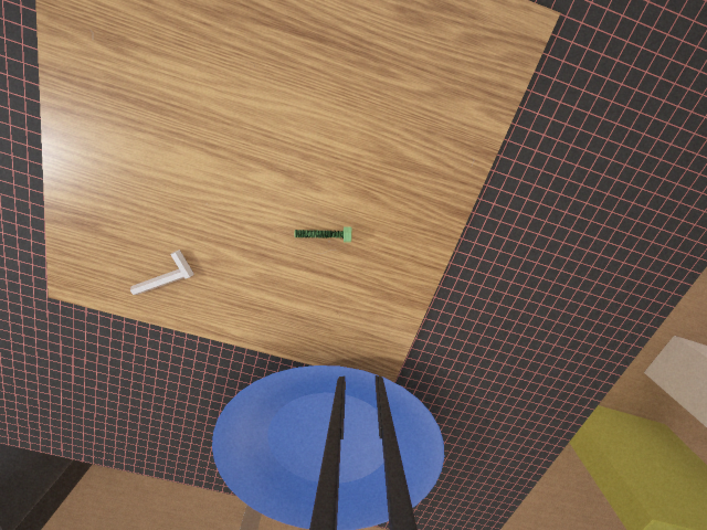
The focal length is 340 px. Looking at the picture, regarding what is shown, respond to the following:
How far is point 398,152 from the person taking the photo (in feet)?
0.701

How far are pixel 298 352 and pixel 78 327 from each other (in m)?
0.175

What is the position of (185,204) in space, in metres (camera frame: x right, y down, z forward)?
(-0.113, -0.040, 0.228)

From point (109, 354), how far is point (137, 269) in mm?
89

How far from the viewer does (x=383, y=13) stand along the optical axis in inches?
7.33

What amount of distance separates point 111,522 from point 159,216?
2408 millimetres

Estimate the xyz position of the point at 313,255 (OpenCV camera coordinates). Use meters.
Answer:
(-0.028, -0.007, 0.241)

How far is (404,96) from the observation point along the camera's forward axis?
7.93 inches

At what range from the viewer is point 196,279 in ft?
0.818

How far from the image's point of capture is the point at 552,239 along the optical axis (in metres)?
0.236

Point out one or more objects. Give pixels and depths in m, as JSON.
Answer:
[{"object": "plate", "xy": [292, 436], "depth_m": 0.302}, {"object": "bolt", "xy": [325, 234], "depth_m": 0.228}, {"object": "hex key", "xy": [167, 277], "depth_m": 0.242}]

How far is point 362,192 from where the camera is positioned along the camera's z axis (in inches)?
8.79

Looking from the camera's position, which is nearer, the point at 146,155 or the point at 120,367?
the point at 146,155

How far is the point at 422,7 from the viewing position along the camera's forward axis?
18.5 cm

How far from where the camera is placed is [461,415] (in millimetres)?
299

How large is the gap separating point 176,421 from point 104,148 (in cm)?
23.3

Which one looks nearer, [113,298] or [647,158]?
[647,158]

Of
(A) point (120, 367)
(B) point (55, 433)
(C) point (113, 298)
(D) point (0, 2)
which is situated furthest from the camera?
(B) point (55, 433)
